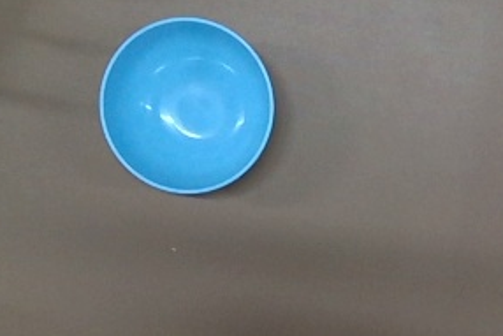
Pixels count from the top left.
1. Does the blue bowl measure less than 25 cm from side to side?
yes
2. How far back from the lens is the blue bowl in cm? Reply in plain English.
55.9 cm from the camera.
